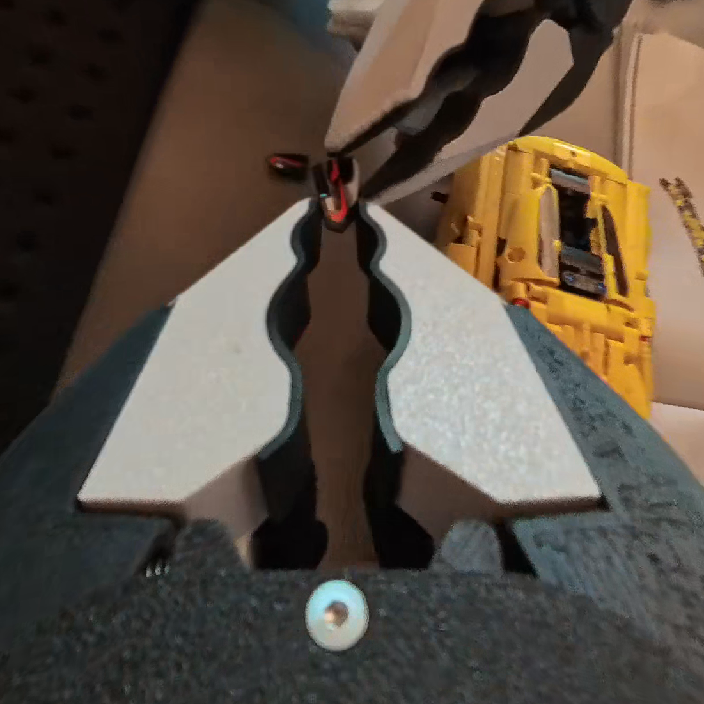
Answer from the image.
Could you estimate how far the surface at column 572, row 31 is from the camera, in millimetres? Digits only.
169
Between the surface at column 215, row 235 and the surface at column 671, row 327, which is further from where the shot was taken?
surface at column 671, row 327
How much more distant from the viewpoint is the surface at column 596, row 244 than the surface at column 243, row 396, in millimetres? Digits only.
168
